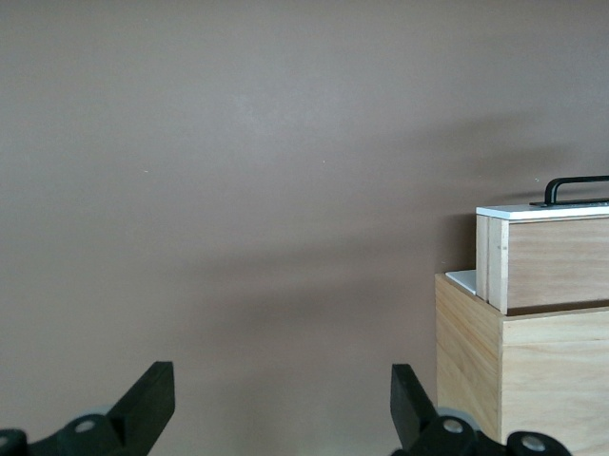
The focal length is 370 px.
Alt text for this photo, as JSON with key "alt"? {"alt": "Two black gripper fingers in front of a plain wall, with stacked wooden boxes on the right"}
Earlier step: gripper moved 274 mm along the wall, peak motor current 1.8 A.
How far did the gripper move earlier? 274 mm
checking depth order, the point at (551, 261) or the spot at (47, 337) nearer the camera? The point at (551, 261).
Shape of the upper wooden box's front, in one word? Rectangular
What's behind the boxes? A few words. A plain grey-brown wall
Tell me the distance from the viewpoint to the spot at (550, 141). 60.8 cm.
